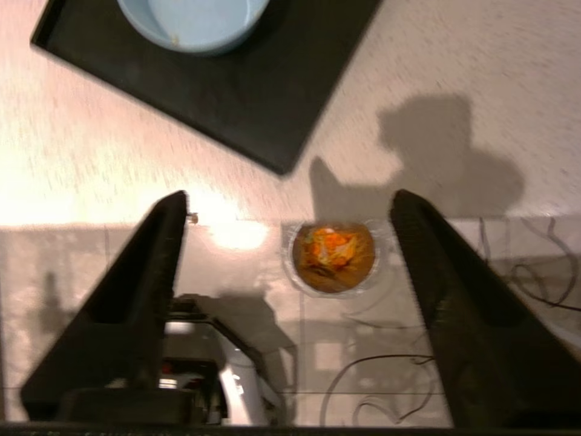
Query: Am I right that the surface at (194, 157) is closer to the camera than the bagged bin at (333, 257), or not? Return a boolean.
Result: true
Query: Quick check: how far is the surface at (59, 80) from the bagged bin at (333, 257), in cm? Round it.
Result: 87 centimetres
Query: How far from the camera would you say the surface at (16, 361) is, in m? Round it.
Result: 1.20 metres
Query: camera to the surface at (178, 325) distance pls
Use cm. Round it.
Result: 102 centimetres
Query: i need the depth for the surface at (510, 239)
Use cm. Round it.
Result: 120 centimetres
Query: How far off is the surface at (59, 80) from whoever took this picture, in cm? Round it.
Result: 34 centimetres
